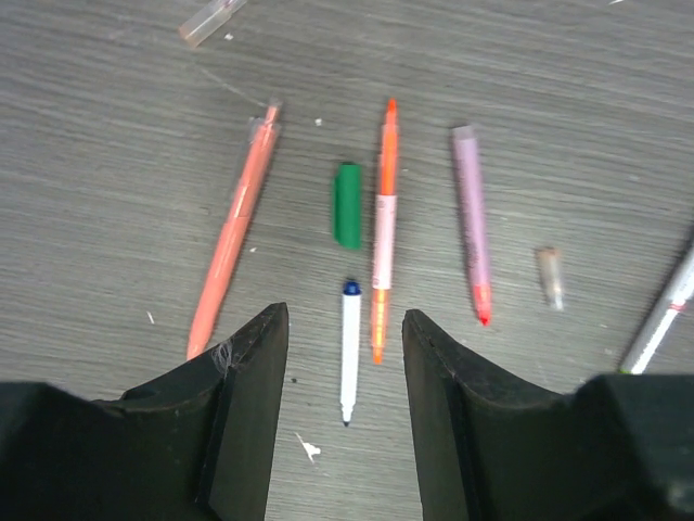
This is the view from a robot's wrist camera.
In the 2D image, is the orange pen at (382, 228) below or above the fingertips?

Above

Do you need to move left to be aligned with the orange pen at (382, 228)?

No

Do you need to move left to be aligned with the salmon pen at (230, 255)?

Yes

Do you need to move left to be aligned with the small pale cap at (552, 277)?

No

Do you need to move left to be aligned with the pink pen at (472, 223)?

No

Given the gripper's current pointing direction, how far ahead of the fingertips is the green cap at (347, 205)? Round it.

7 cm

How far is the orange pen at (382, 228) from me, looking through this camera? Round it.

21 cm

